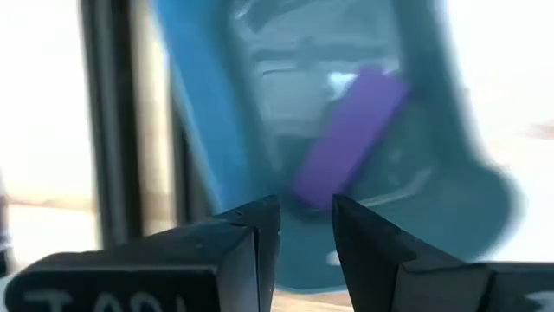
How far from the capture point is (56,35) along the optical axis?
17.9cm

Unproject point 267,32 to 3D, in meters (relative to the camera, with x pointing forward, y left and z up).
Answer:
(0.152, 0.006, 0.069)

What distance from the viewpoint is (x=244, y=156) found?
149mm

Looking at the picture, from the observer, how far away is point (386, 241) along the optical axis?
0.068m

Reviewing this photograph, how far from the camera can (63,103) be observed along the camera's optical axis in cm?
18.4

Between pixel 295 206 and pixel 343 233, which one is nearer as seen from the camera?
pixel 343 233

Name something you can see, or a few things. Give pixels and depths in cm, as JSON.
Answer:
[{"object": "dark blue block", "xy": [348, 138], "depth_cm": 14.2}]

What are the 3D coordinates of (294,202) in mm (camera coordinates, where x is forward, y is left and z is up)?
(154, -8, -24)

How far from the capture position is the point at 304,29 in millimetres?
148

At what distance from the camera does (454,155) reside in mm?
138

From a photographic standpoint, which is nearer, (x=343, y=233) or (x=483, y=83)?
(x=343, y=233)

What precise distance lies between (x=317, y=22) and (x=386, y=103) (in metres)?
0.056

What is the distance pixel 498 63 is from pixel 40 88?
27.6 centimetres

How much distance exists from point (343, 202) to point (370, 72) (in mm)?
77

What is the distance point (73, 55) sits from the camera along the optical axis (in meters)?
0.178

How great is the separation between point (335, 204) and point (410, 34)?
98 millimetres

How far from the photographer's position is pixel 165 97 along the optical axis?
0.556ft

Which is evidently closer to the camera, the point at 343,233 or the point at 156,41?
the point at 343,233
